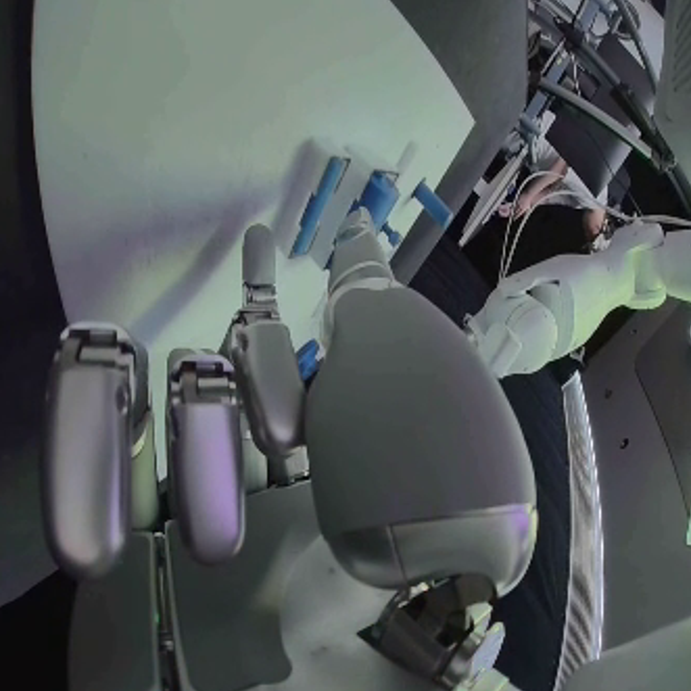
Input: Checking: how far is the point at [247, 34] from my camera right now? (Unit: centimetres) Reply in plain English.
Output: The point at [247, 34] appears at a camera distance of 6.3 cm.
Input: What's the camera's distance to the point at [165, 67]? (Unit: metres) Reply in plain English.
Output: From the viewpoint of this photo, the point at [165, 67] is 0.052 m away.
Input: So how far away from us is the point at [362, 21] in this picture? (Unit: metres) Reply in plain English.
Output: The range from the camera to the point at [362, 21] is 0.089 m.
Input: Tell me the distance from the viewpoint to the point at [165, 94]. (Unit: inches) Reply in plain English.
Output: The point at [165, 94] is at a depth of 2.2 in.
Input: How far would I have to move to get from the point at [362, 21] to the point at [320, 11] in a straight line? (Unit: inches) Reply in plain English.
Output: The actual distance between the point at [362, 21] and the point at [320, 11] is close to 1.0 in.
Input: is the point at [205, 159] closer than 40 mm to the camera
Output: No.
